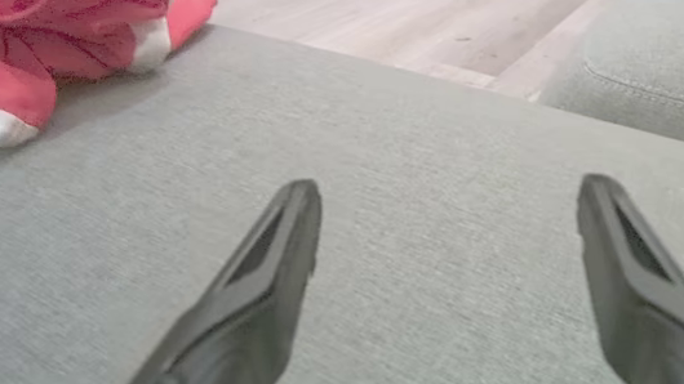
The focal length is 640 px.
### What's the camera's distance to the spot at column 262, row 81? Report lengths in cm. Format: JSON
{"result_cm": 38.9}

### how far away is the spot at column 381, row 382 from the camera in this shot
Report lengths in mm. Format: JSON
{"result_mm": 194}

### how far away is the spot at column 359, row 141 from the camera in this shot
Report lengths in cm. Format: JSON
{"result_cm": 31.7}

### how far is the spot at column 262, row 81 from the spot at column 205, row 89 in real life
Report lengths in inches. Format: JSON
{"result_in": 1.3}

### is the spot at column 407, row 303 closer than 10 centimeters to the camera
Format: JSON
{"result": false}

